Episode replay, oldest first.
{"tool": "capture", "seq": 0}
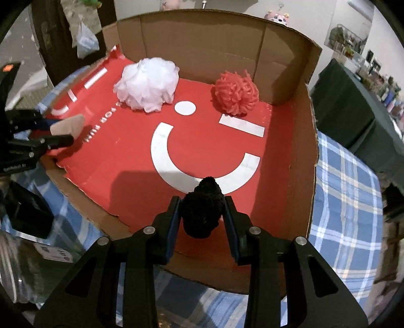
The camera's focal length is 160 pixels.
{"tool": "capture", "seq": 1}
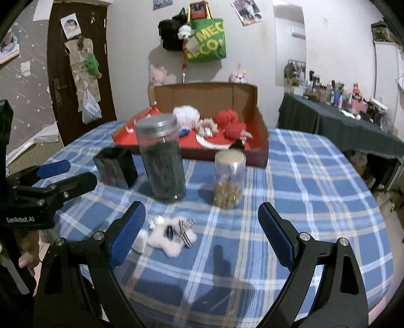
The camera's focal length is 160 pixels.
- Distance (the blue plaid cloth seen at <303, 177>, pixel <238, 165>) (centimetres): 18.1
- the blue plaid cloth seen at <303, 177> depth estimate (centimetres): 26.3
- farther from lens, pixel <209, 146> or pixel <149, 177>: pixel <209, 146>
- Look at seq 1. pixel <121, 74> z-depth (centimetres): 136.0
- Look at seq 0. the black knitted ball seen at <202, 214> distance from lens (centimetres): 10.0
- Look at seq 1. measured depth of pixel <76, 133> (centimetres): 110.5
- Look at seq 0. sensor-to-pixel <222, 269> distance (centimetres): 11.3
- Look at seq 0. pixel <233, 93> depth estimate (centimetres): 18.2
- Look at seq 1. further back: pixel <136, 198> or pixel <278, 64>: pixel <278, 64>
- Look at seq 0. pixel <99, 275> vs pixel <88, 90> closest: pixel <99, 275>
